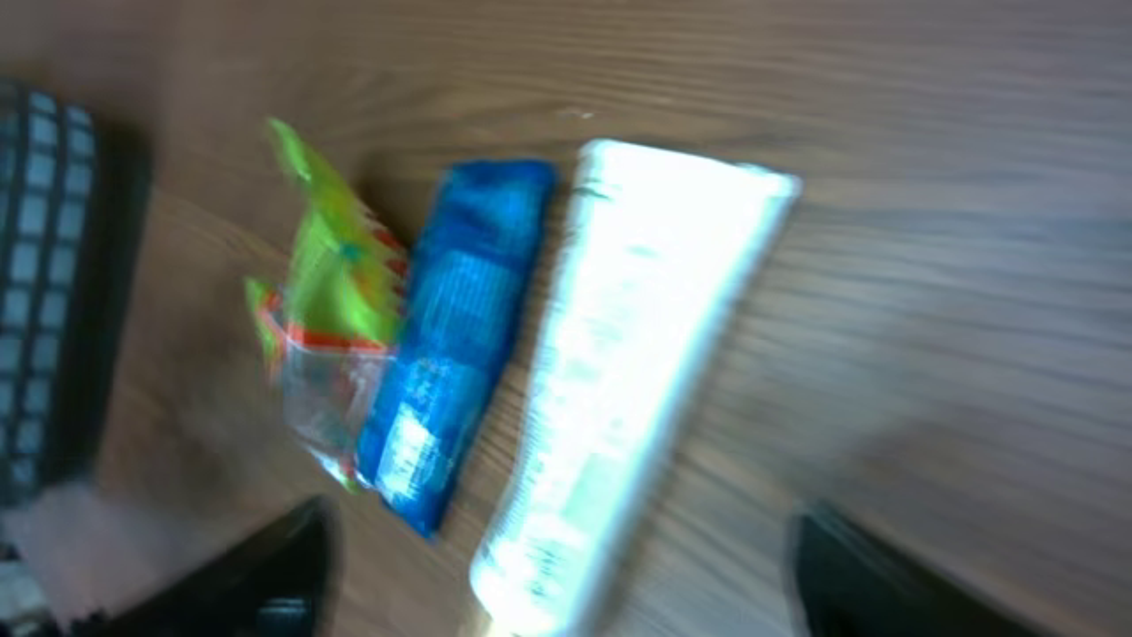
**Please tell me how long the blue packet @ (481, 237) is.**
Somewhere around 17.2 cm.

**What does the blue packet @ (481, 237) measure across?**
That'd be about 4.7 cm.

